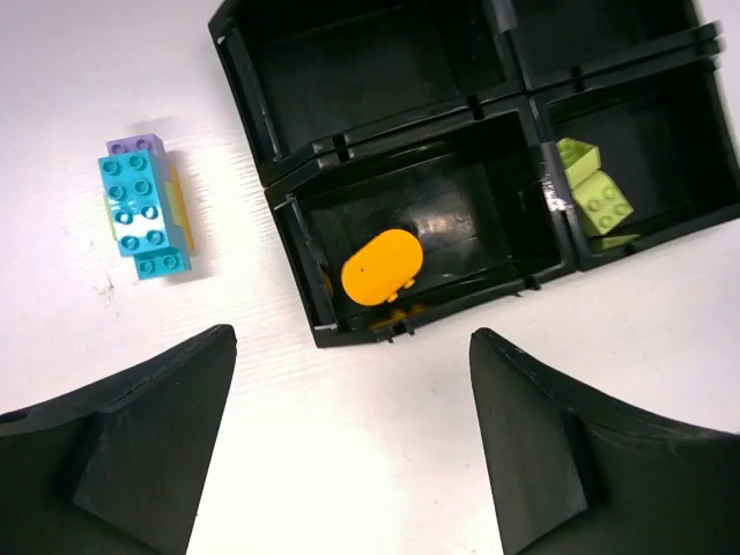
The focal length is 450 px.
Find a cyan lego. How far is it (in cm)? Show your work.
Pixel: (134, 185)
Opposite edges: (127, 153), (150, 251)
Apparent size = sqrt((150 - 127)**2 + (251 - 153)**2) = 101 px
Actual size ~ 6.2 cm
Depth = focal length * actual size / apparent size = 450 * 6.2 / 101 = 27.6 cm
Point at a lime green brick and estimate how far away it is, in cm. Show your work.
Pixel: (605, 207)
Opposite edges: (582, 183), (614, 227)
Apparent size = sqrt((614 - 582)**2 + (227 - 183)**2) = 54 px
Actual size ~ 4.2 cm
Depth = focal length * actual size / apparent size = 450 * 4.2 / 54 = 35.0 cm
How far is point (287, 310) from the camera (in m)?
0.351
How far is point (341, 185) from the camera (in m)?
0.345
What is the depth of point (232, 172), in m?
0.343
